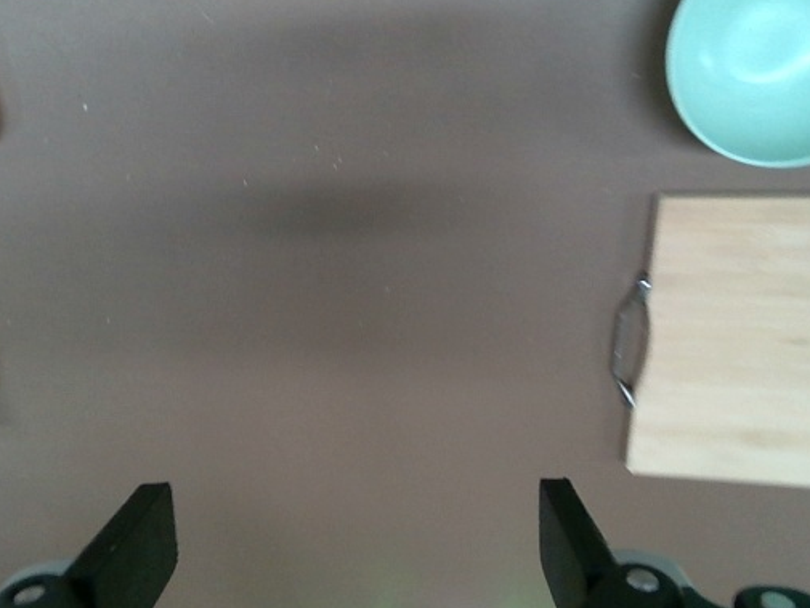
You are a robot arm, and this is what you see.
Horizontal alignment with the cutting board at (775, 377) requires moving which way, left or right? Right
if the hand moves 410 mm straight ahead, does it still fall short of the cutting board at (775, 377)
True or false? False
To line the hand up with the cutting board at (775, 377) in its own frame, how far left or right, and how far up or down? 289 mm right / 57 mm down
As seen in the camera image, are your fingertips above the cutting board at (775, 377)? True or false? False
